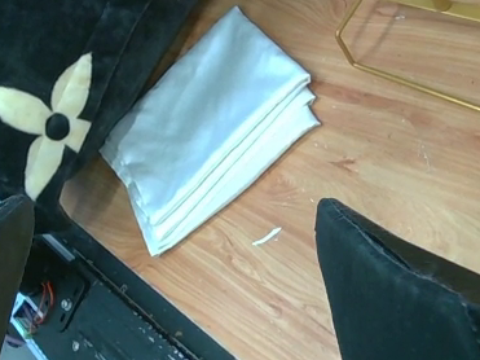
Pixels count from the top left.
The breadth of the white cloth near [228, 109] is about nine inches.
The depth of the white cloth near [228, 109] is twenty-two inches.
